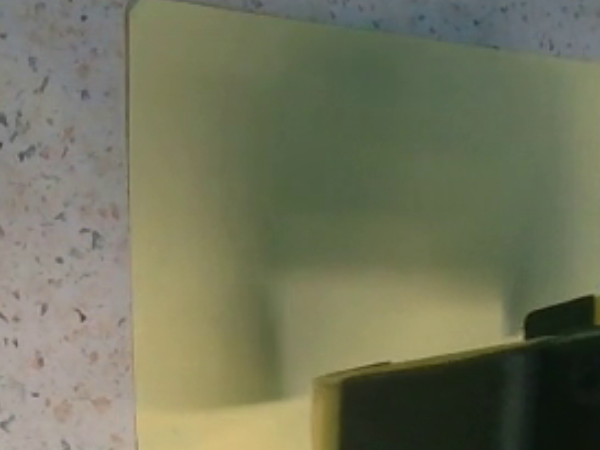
Order the surface at (192, 334) and the surface at (374, 446) by distance to the camera: which is closest?
The surface at (374, 446).
How much extra distance from the camera does the surface at (596, 113) have compared with the surface at (563, 378)?
170 mm.
Does the camera see the surface at (361, 400) at a greater distance than the surface at (550, 207)? Return a boolean.
False
Tell me the distance between the camera and the surface at (139, 255).
176 mm.
The surface at (139, 255) to the surface at (596, 113), how far?
193 mm.
